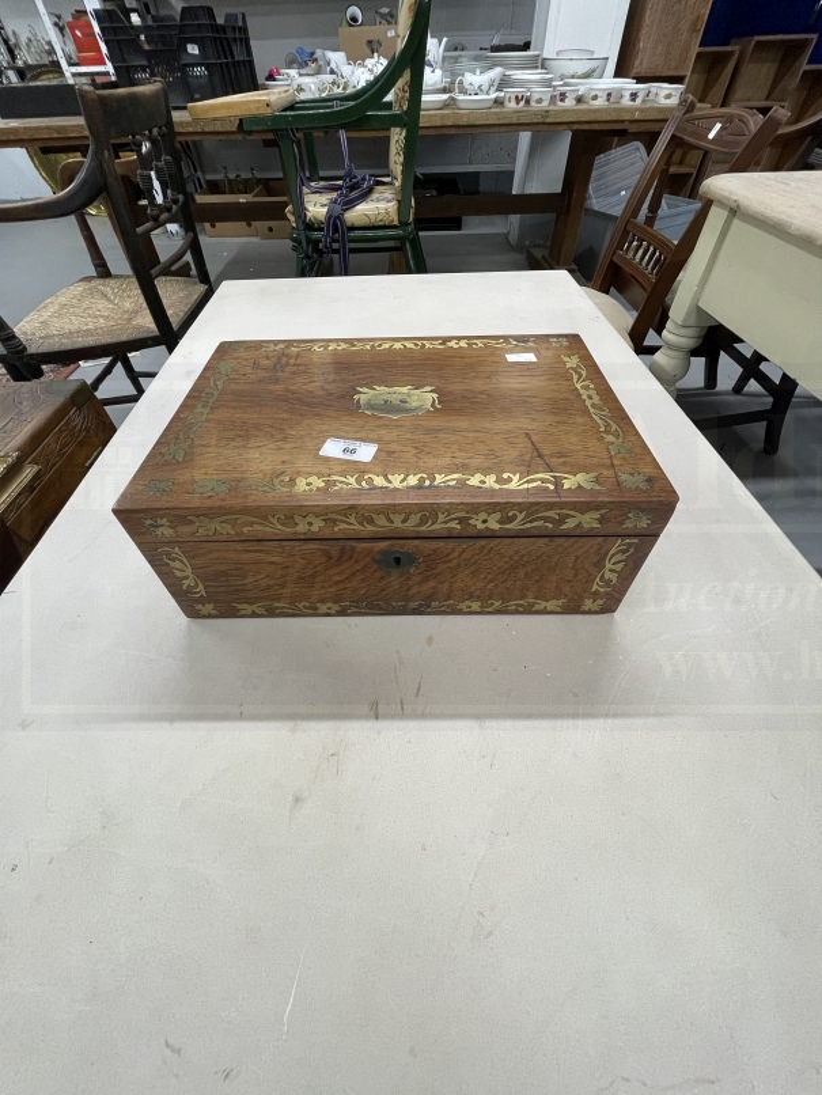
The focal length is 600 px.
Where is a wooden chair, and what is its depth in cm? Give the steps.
Location: (637, 234)
Edge pixels: (610, 321), (730, 109)
Size in pixels = √((730 − 610)² + (321 − 109)²) = 244 px
Real size ≈ 52.2 cm
Distance from the camera = focal length × real size ÷ size in pixels = 600 × 52.2 ÷ 244 = 128.4 cm
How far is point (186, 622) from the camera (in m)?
0.716
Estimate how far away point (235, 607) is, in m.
0.706
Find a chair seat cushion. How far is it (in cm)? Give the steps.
Location: (103, 313)
Edge pixels: (15, 332), (204, 291)
Size in pixels = √((204 − 15)² + (332 − 291)²) = 193 px
Real size ≈ 44.8 cm
Distance from the camera = focal length × real size ÷ size in pixels = 600 × 44.8 ÷ 193 = 139.3 cm
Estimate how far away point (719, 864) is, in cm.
54.0
